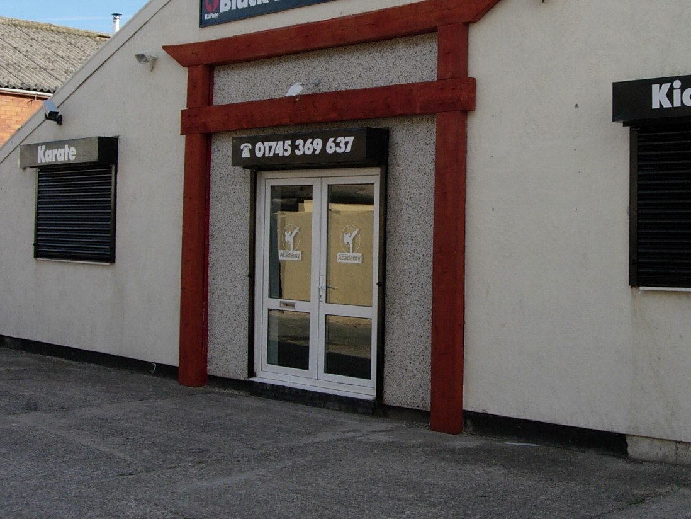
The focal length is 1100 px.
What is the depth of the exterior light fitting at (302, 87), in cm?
1097.9
